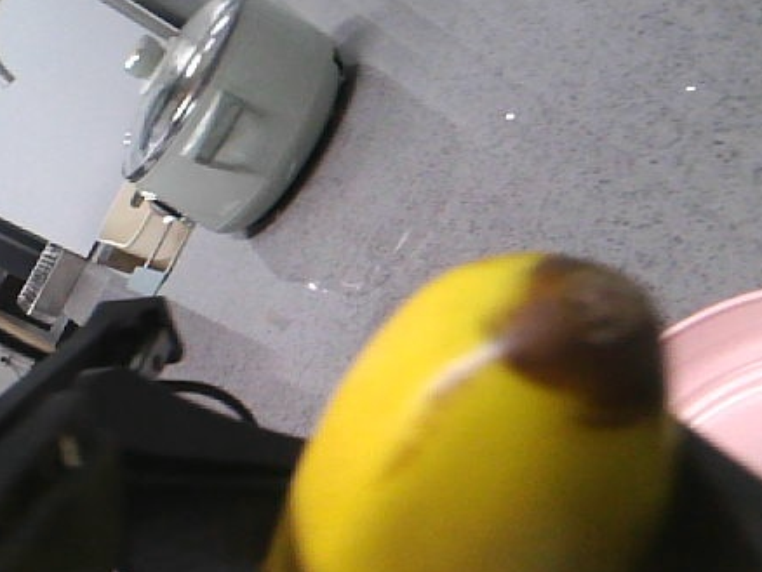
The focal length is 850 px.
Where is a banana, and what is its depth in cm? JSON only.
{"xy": [481, 485], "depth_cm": 7.6}
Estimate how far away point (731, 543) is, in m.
0.077
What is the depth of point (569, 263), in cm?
7.8
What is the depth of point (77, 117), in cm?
170.9
